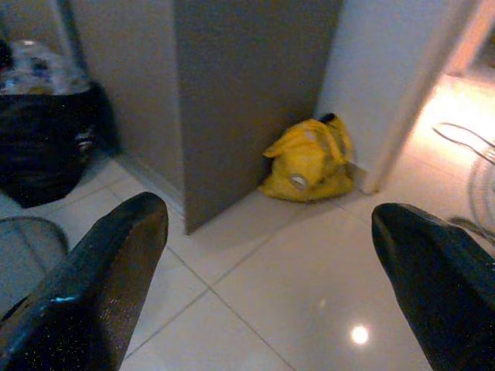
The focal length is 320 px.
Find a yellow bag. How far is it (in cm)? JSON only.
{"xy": [312, 154], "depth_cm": 91.1}
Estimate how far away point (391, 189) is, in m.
1.151
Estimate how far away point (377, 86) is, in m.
0.941
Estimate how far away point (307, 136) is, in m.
0.951
